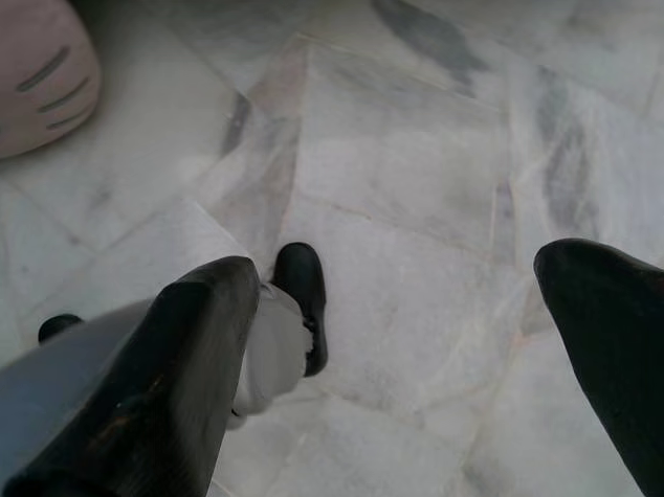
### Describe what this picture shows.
Two dark gripper fingers point over a pale, grey-veined floor, with a black shoe and light grey trouser leg near the left finger and a rounded pinkish object with dark slots in the top left corner.

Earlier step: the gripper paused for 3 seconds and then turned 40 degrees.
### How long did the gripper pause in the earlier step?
3 seconds

### Ranking the point at [31, 71] and point [572, 313] by distance from the camera, which comes out farther?
The point at [31, 71]

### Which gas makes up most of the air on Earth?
Nitrogen

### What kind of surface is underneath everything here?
A pale, stone-like tiled floor

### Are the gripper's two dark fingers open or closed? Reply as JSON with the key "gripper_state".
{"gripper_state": "open"}

